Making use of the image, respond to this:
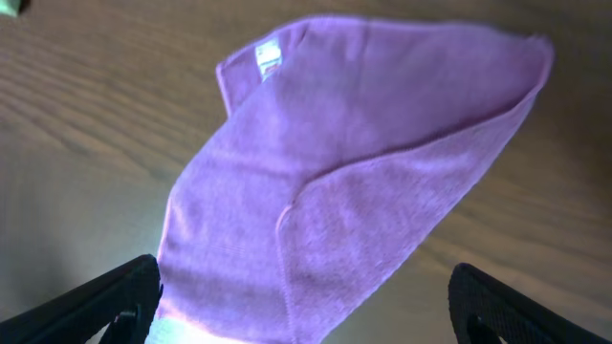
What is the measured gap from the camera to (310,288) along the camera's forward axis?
0.264 m

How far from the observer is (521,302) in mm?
67

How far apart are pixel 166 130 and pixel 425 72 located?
0.230 m

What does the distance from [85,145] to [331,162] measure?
8.95 inches

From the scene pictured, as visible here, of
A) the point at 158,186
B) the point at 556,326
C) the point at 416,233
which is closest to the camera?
the point at 556,326

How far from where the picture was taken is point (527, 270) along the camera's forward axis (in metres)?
0.247

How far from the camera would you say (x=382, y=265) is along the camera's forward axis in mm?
259

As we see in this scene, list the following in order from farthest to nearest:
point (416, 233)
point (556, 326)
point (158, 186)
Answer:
point (158, 186) → point (416, 233) → point (556, 326)

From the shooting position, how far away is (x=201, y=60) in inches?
10.89

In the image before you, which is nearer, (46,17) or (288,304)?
(288,304)

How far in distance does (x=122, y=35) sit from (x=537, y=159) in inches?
14.82

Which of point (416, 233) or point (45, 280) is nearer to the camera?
point (416, 233)

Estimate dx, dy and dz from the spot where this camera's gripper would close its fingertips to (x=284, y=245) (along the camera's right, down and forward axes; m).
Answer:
(-0.016, 0.029, 0.171)

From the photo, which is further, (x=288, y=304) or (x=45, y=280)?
(x=45, y=280)

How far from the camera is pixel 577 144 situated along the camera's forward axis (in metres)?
0.246

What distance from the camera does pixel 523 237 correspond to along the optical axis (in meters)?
0.248

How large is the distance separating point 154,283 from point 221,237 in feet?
0.590

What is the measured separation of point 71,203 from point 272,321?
21.5 cm

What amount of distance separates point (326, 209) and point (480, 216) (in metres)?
0.126

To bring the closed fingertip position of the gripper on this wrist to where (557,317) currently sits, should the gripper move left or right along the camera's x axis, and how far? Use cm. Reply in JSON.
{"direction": "right", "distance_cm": 5.1}

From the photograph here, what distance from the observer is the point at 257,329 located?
267 millimetres

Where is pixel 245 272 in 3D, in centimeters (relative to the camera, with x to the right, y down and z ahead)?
(-5.0, 8.9, 26.9)

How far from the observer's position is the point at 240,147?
27.1 centimetres

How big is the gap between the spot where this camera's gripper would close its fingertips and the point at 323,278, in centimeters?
17.8

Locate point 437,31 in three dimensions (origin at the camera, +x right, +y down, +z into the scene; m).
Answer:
(0.113, -0.117, 0.258)

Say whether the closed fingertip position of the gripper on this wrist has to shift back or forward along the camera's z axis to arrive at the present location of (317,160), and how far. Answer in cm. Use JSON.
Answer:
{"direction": "forward", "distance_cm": 17.0}

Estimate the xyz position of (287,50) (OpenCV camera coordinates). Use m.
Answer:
(-0.014, -0.105, 0.270)
